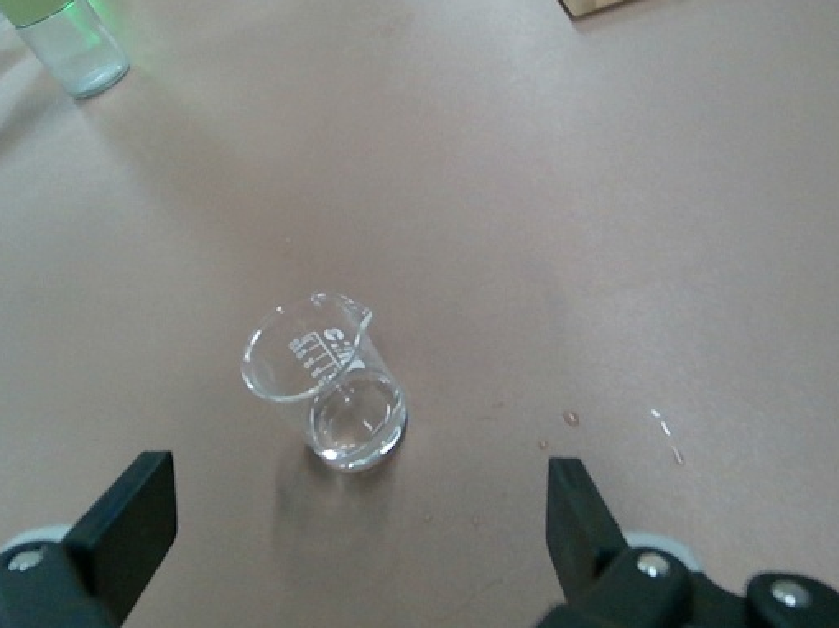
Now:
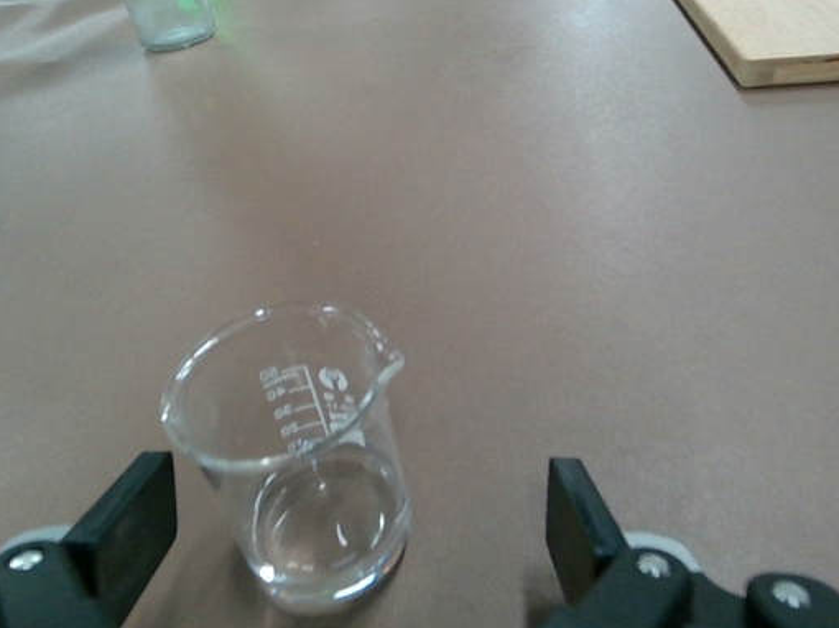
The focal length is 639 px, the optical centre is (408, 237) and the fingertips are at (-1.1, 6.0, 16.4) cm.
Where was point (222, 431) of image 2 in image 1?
[279, 382]
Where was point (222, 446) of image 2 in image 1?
[283, 389]
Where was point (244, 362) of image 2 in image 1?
[279, 340]
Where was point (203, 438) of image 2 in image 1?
[270, 388]
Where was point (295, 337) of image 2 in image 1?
[304, 317]
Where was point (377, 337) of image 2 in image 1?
[352, 304]
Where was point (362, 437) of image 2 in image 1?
[362, 363]
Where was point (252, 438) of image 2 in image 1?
[297, 381]
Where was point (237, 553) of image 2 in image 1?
[308, 449]
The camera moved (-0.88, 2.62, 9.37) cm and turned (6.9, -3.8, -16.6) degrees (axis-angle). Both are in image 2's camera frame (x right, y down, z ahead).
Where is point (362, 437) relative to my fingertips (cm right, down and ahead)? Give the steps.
In image 1: (362, 363)
Lens distortion: small
With the camera's turn undone = (362, 363) rotated by (-6.9, 3.8, 16.6) degrees = (357, 430)
Disparity in y = 430 − 437 = -7 px, too small to triangulate
Depth by eye ≈ 18.8 cm
Right of the camera = (x − centre x) × depth ÷ focal length = (362 − 408) × 18.8 ÷ 639 = -1.4 cm
Down from the camera = (y − centre y) × depth ÷ focal length = (437 − 237) × 18.8 ÷ 639 = 5.9 cm
Offset = (right, down, depth) − fingertips = (-1.4, 5.9, 18.8) − (-1.1, 6.0, 16.4) = (-0.3, -0.1, 2.4) cm
Would the fingertips close on that exact spot? no
